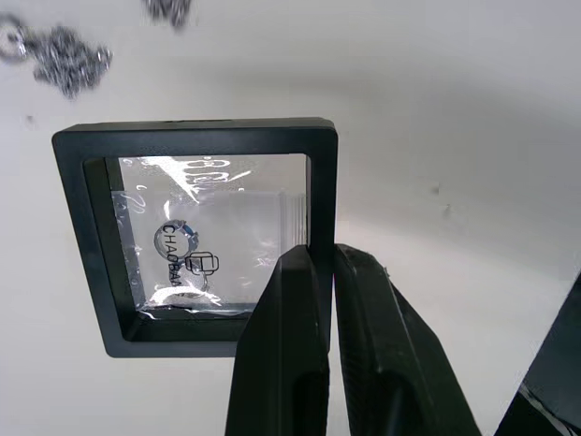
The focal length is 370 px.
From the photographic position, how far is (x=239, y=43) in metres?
0.17

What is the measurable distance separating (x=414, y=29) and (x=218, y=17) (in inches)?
3.58

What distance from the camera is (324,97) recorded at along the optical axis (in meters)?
0.18

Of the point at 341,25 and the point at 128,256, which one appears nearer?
the point at 128,256

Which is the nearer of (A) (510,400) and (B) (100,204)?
(B) (100,204)

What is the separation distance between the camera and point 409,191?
19.1cm

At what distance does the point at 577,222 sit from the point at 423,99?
108 mm

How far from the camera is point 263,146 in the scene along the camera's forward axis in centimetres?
9.0

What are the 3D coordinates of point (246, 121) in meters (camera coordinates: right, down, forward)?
(-0.011, -0.025, 0.095)

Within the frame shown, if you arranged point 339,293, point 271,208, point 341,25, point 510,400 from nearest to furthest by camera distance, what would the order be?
point 339,293 < point 271,208 < point 341,25 < point 510,400

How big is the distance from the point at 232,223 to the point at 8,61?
0.522 ft

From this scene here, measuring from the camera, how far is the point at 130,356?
111 millimetres

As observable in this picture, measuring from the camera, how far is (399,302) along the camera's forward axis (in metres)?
0.07

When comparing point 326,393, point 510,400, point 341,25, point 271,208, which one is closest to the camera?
point 326,393

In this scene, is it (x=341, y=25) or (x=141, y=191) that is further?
(x=341, y=25)

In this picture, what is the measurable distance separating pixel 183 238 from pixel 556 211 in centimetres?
19.1

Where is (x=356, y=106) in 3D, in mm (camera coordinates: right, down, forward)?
(32, -54, 180)

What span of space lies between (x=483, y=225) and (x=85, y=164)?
187 millimetres

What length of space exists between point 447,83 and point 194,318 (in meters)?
0.15

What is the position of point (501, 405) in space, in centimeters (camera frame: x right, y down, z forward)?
(13.2, 11.8, 22.8)

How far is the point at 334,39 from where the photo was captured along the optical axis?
0.17 meters

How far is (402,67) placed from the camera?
0.572 ft

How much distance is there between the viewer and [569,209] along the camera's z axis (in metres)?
0.19
